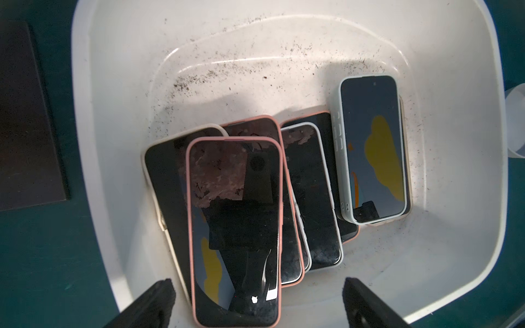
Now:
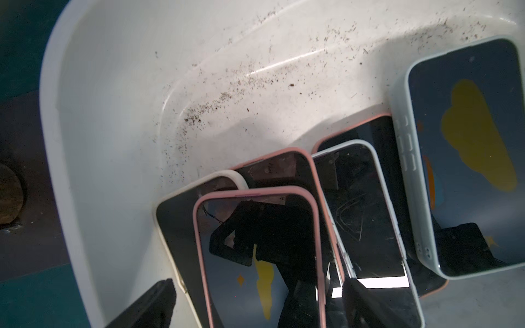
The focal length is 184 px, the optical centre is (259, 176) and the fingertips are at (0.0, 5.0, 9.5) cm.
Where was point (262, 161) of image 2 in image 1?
[243, 123]
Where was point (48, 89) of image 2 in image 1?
[83, 16]
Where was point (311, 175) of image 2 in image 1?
[278, 136]
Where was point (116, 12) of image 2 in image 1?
out of view
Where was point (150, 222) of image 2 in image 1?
[139, 163]
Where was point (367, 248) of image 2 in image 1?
[310, 200]
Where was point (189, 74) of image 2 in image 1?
[186, 46]
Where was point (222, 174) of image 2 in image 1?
[211, 126]
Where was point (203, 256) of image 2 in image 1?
[190, 184]
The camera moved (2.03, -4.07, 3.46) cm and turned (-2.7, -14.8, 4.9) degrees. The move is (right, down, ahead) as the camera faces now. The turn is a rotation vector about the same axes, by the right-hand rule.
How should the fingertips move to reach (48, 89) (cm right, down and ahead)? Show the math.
In image 1: (83, 16)
Lens distortion: small
With the camera's turn undone = (83, 16) rotated by (2.7, 14.8, -4.9) degrees = (143, 44)
Parallax in x = 143 - 48 = 95 px
Pixels from centre = 143 - 259 = -116 px
Depth = (focal length * move right - pixels from centre * move ahead) / parallax = (184 * 2.03 - (-116) * 3.46) / 95 = (373.52 - (-401.36)) / 95 = 774.88 / 95 = 8.2 cm
Right of the camera: about -9.3 cm
Down from the camera: about -3.7 cm
Offset = (right, down, depth) - fingertips = (-9.3, -3.7, 8.2) - (0.0, 5.0, 9.5) = (-9.3, -8.7, -1.3) cm
Would closing now pinch that exact spot? no
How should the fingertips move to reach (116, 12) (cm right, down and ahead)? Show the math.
In image 1: out of view, so can't triangulate
Estimated depth: about 8.2 cm
Right of the camera: about -6.3 cm
Down from the camera: about -6.9 cm
Offset = (right, down, depth) - fingertips = (-6.3, -6.9, 8.2) - (0.0, 5.0, 9.5) = (-6.3, -11.9, -1.3) cm
Would closing now pinch that exact spot? no
